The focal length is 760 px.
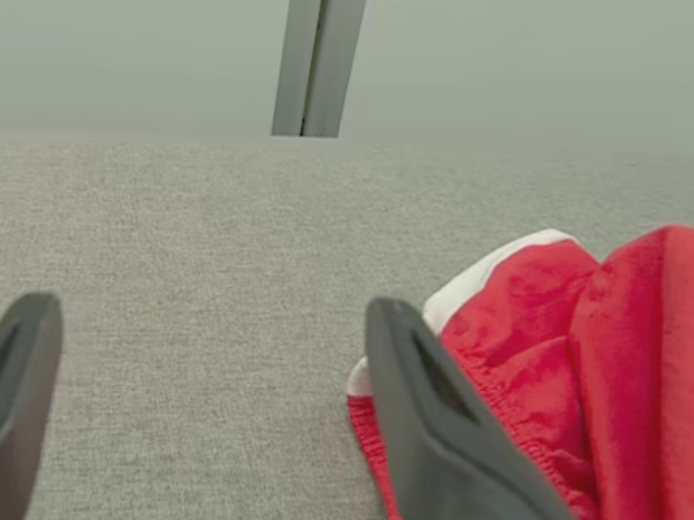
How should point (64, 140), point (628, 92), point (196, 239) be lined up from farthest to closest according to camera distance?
point (628, 92) → point (64, 140) → point (196, 239)

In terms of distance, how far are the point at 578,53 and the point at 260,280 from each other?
64.4cm

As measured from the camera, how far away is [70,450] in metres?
0.230

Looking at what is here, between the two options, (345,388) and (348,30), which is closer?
(345,388)

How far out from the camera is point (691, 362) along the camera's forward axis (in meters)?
0.229

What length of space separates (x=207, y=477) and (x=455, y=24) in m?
0.672

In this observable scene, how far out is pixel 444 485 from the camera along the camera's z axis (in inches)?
3.25

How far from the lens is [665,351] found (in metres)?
0.237

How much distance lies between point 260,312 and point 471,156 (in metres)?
0.249

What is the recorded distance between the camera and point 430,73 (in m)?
0.835

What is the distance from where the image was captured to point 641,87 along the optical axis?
912mm

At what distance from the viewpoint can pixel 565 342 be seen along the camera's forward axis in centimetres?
26.9

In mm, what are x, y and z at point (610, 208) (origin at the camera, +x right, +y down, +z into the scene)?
(146, -29, 467)

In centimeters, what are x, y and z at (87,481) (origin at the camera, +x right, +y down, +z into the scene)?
(-8.0, 6.9, 22.3)

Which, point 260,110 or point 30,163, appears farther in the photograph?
point 260,110

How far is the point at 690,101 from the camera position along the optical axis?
3.079ft

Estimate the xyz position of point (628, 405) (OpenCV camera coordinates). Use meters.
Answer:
(0.080, 0.042, 0.237)

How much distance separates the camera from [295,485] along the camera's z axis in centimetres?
24.2

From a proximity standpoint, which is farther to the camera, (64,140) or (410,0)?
(410,0)

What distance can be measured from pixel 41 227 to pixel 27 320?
26.5 cm

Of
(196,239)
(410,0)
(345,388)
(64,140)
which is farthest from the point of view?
(410,0)

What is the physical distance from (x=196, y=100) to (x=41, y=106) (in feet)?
0.522

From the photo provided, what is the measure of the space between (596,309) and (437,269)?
100 millimetres
